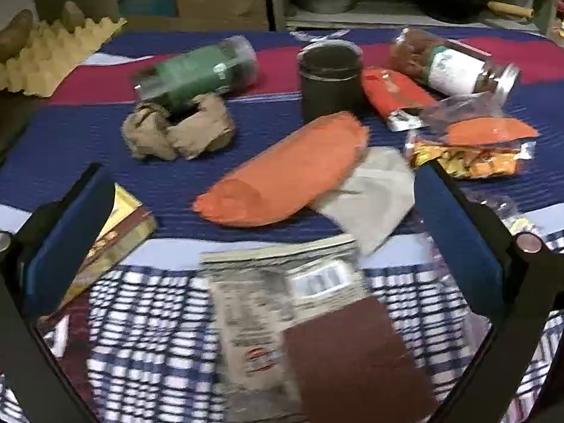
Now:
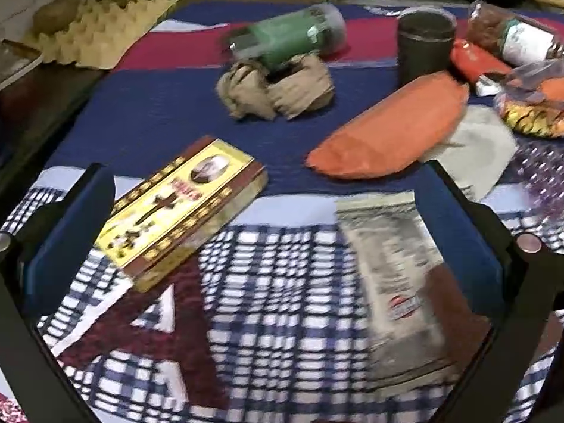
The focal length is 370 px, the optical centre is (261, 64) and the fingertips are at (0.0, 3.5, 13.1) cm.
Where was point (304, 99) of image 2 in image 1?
[200, 141]
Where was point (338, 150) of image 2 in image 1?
[224, 196]
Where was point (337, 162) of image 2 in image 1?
[221, 209]
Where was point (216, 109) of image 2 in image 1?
[123, 149]
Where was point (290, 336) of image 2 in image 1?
[156, 372]
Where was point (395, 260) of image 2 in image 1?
[260, 313]
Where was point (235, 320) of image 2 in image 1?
[111, 353]
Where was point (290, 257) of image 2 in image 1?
[166, 299]
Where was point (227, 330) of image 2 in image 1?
[103, 361]
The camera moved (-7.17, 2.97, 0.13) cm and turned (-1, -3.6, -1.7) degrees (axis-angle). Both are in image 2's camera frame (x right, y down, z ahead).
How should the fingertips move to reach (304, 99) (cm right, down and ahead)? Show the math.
In image 1: (200, 141)
Lens distortion: small
With the camera's turn undone = (200, 141) rotated by (1, 3.6, 1.7) degrees = (222, 132)
Parallax in x = 222 − 304 = -82 px
Pixels from centre = 222 − 261 = -39 px
Depth = (focal length × move right − pixels from centre × move ahead) / parallax = (370 × (-7.17) − (-39) × 0.13) / (-82) = (-2652.9 − (-5.07)) / (-82) = -2647.83 / (-82) = 32.3 cm
Right of the camera = (x − centre x) × depth / focal length = (304 − 261) × 32.3 / 370 = 3.8 cm
Down from the camera = (y − centre y) × depth / focal length = (99 − 64) × 32.3 / 370 = 3.1 cm
Offset = (right, down, depth) − fingertips = (3.8, 3.1, 32.3) − (0.0, 3.5, 13.1) = (3.8, -0.4, 19.2) cm
If I closed now, would that point be between the fingertips? no
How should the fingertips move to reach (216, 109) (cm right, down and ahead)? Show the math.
In image 1: (123, 149)
Lens distortion: too large to triangulate
Depth by eye ≈ 34.5 cm
Right of the camera = (x − centre x) × depth / focal length = (216 − 261) × 34.5 / 370 = -4.2 cm
Down from the camera = (y − centre y) × depth / focal length = (109 − 64) × 34.5 / 370 = 4.2 cm
Offset = (right, down, depth) − fingertips = (-4.2, 4.2, 34.5) − (0.0, 3.5, 13.1) = (-4.2, 0.7, 21.4) cm
If I closed now, would that point be between the fingertips? no
